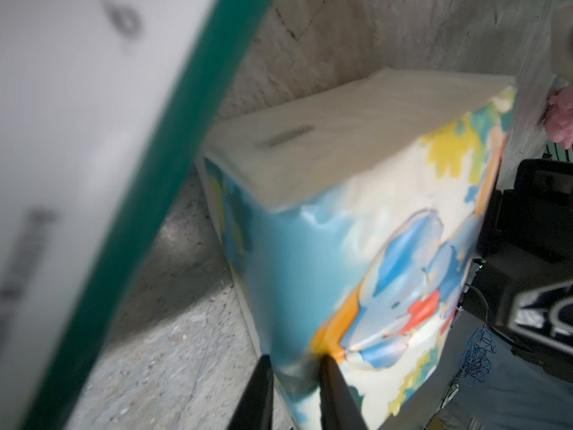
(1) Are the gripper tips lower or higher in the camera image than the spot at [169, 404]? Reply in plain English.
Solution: The gripper tips are higher in the camera image.
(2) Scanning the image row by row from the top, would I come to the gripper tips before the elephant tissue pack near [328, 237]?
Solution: No.
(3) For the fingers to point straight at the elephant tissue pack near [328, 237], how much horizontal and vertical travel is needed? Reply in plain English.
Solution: You point straight at the elephant tissue pack near [328, 237] after moving 8mm to the right and 55mm up.
